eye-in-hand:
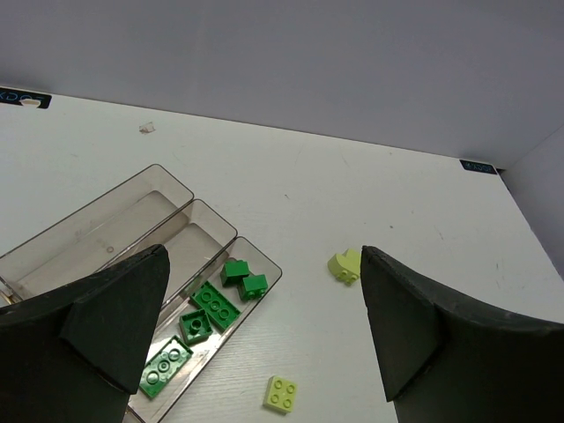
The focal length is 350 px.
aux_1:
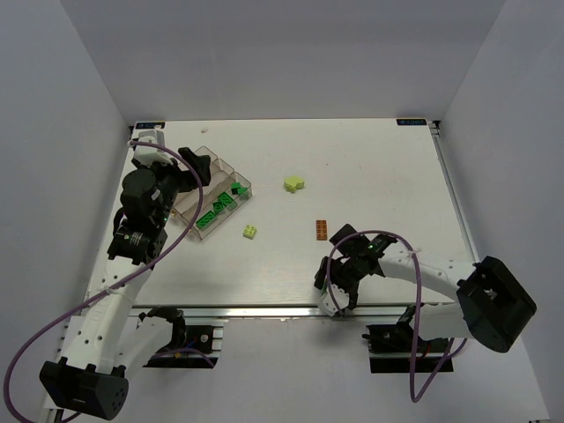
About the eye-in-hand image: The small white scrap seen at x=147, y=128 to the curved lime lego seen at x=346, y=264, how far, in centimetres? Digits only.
40.1

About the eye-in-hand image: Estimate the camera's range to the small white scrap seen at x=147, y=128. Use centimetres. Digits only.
59.1

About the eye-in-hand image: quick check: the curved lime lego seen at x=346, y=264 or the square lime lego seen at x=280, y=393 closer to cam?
square lime lego

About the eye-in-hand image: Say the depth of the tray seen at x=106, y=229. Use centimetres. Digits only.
47.1

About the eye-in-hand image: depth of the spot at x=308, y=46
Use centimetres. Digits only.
55.5

